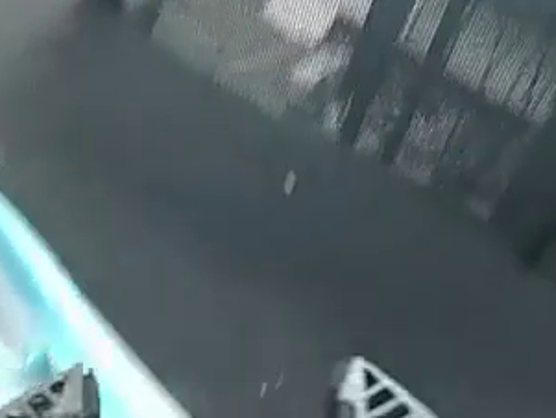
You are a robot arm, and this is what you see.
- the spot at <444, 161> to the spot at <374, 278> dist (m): 0.159
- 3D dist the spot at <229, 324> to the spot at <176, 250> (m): 0.054
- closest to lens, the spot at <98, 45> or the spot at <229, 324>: spot at <229, 324>
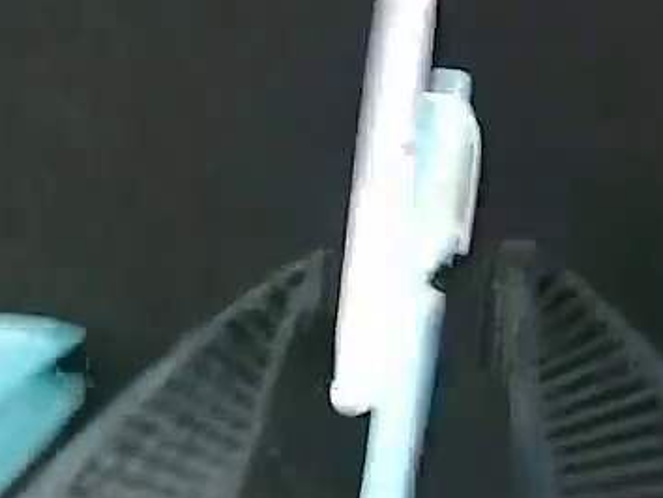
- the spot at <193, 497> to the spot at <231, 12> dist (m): 0.219
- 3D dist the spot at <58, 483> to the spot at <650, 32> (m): 0.221
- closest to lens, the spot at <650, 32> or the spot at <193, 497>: spot at <193, 497>
